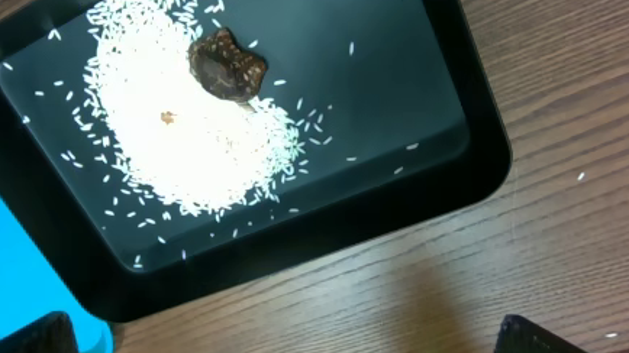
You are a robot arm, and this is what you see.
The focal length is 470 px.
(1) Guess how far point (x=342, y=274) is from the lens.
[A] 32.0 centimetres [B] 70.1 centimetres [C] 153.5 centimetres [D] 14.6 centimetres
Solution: [A] 32.0 centimetres
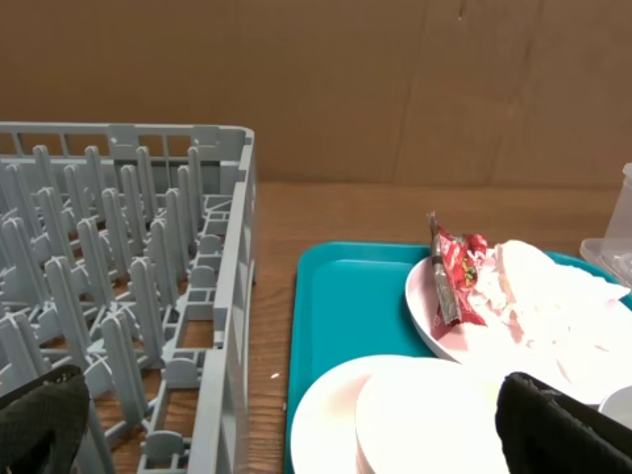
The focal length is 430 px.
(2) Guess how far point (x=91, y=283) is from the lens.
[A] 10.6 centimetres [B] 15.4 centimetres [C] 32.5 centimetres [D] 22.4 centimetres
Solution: [C] 32.5 centimetres
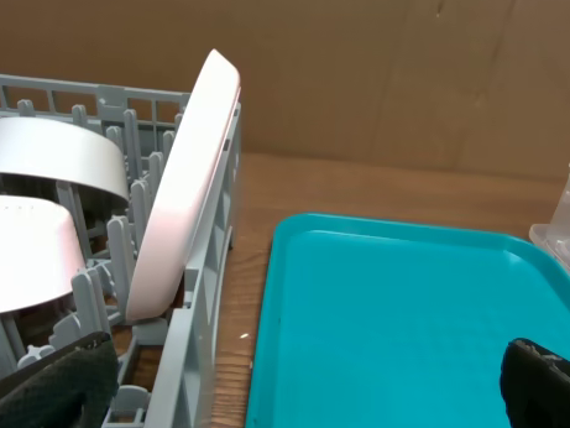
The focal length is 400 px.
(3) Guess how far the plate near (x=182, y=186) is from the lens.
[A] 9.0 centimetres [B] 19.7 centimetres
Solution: [B] 19.7 centimetres
